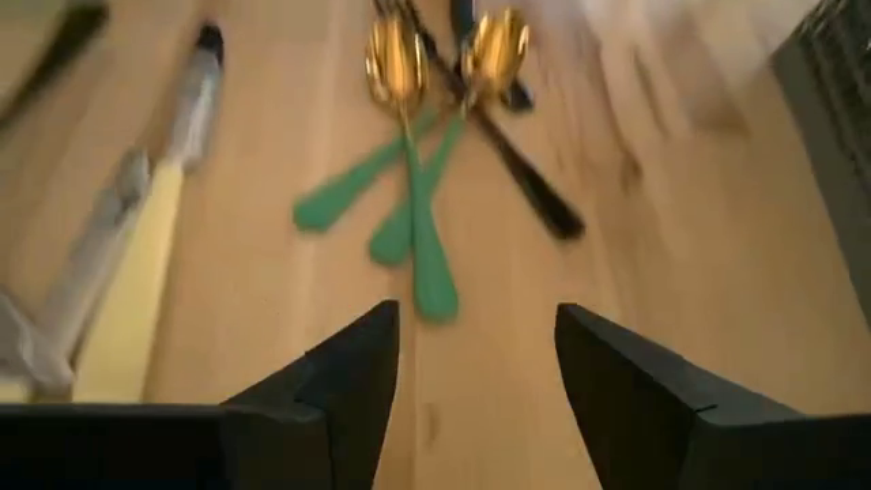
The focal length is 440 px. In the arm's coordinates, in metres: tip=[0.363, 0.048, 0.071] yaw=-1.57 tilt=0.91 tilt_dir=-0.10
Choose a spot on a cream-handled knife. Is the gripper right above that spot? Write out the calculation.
Cream-handled knife: pixel (113, 360)
Spot straight below the gripper: (440, 402)
Gap right in the picture ≈ -0.123 m
Gap up in the picture ≈ 0.009 m
Picture right, in the arm's axes = (cos(yaw), sin(yaw)) = (cos(-1.57), sin(-1.57)) = (0.001, -1.000)
Picture up, in the arm's axes = (-sin(yaw), cos(yaw)) = (1.000, 0.001)
Move = gap right * picture right + gap up * picture up = -0.123 * (0.001, -1.000) + 0.009 * (1.000, 0.001) = (0.009, 0.123) m
Goal = tip + move = (0.363, 0.048) + (0.009, 0.123) = (0.372, 0.171) m
Length of the move = sqrt(0.009^2 + 0.123^2) = 0.123 m
Lined up (within 0.02 m)? 0.123 >= 0.02, so no
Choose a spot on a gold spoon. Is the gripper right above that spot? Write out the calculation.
Gold spoon: pixel (395, 49)
Spot straight below the gripper: (440, 402)
Gap right in the picture ≈ -0.029 m
Gap up in the picture ≈ 0.187 m
Picture right, in the arm's axes = (cos(yaw), sin(yaw)) = (cos(-1.57), sin(-1.57)) = (0.001, -1.000)
Picture up, in the arm's axes = (-sin(yaw), cos(yaw)) = (1.000, 0.001)
Move = gap right * picture right + gap up * picture up = -0.029 * (0.001, -1.000) + 0.187 * (1.000, 0.001) = (0.187, 0.029) m
Goal = tip + move = (0.363, 0.048) + (0.187, 0.029) = (0.550, 0.077) m
Length of the move = sqrt(0.187^2 + 0.029^2) = 0.189 m
Lined up (within 0.02 m)? 0.189 >= 0.02, so no
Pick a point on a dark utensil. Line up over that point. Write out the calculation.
Dark utensil: pixel (515, 97)
Spot straight below the gripper: (440, 402)
Gap right in the picture ≈ 0.046 m
Gap up in the picture ≈ 0.181 m
Picture right, in the arm's axes = (cos(yaw), sin(yaw)) = (cos(-1.57), sin(-1.57)) = (0.001, -1.000)
Picture up, in the arm's axes = (-sin(yaw), cos(yaw)) = (1.000, 0.001)
Move = gap right * picture right + gap up * picture up = 0.046 * (0.001, -1.000) + 0.181 * (1.000, 0.001) = (0.181, -0.046) m
Goal = tip + move = (0.363, 0.048) + (0.181, -0.046) = (0.544, 0.002) m
Length of the move = sqrt(0.181^2 + (-0.046)^2) = 0.187 m
Lined up before moving (within 0.02 m)? 0.187 >= 0.02, so no
